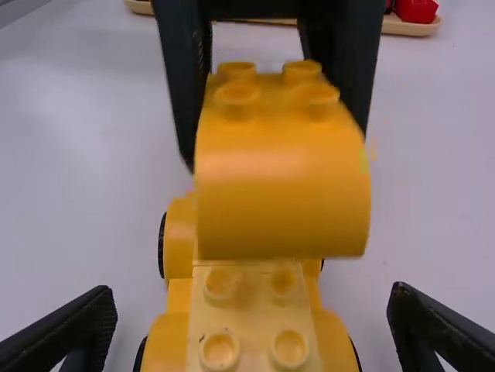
Starting at the camera, which would the arm touch after the longer straight move, the studded yellow block seen at (282, 177) or the black wheel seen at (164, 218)?
A: the studded yellow block
B: the black wheel
B
In 'the black wheel is ___ the camera than the studded yellow block seen at (282, 177)', which phrase, closer to or farther from, would make the sentence wrong?
A: farther from
B: closer to
B
Which appears later when sweeping across the photo from right to left, the black wheel or the studded yellow block seen at (282, 177)?
A: the studded yellow block
B: the black wheel
B
If the studded yellow block seen at (282, 177) were spun around to face directly toward the black wheel, which side of the picture would it be facing, right or left?
A: left
B: right
A
